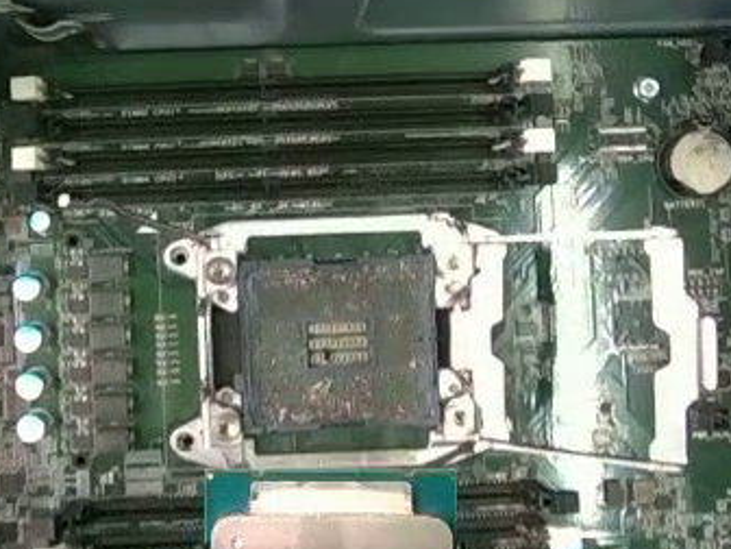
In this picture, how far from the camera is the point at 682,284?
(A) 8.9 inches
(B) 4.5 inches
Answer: (A) 8.9 inches
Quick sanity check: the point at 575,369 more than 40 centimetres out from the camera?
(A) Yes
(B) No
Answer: (B) No
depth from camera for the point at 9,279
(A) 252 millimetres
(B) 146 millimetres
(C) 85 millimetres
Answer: (A) 252 millimetres
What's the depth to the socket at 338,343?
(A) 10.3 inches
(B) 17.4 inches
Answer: (A) 10.3 inches
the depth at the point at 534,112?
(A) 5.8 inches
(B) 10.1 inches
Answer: (B) 10.1 inches
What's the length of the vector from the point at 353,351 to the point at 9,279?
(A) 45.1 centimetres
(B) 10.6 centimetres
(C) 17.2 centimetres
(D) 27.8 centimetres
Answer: (B) 10.6 centimetres
